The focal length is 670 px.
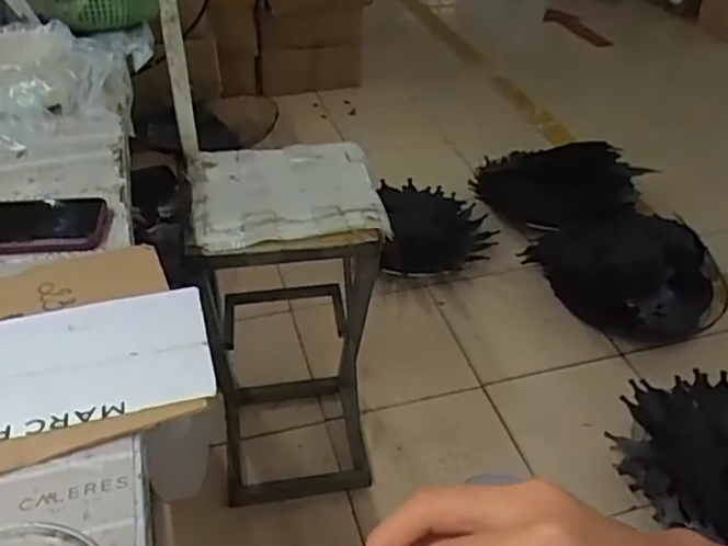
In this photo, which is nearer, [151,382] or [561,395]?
[151,382]

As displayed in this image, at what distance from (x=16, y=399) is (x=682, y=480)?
1.27 m

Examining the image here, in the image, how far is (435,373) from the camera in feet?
5.41

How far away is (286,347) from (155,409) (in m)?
1.27

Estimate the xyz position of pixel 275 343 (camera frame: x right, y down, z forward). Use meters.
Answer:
(-0.234, 0.188, 1.774)

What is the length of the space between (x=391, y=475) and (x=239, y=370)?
53.3 cm

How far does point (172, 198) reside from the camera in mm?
2123

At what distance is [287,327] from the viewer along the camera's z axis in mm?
1785

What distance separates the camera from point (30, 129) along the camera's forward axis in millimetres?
834

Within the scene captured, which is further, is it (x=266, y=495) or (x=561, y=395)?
(x=561, y=395)

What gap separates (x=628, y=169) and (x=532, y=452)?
1.15 m

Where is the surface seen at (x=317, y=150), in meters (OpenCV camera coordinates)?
(-0.082, -0.215, 1.174)

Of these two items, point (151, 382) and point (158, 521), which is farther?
point (158, 521)

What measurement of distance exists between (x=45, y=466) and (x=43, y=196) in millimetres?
370

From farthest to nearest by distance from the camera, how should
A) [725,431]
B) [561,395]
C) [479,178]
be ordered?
[479,178], [561,395], [725,431]

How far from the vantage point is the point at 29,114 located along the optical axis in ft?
2.76

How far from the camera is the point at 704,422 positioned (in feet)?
4.86

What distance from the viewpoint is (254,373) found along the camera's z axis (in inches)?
68.23

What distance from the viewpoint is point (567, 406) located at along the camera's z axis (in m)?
1.60

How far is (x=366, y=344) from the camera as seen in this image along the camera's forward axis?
1654 millimetres

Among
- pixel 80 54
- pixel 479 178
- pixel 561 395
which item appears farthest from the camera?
pixel 479 178

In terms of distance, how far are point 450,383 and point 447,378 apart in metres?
0.01

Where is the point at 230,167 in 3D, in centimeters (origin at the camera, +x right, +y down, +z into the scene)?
(-22.4, -17.8, 112.4)
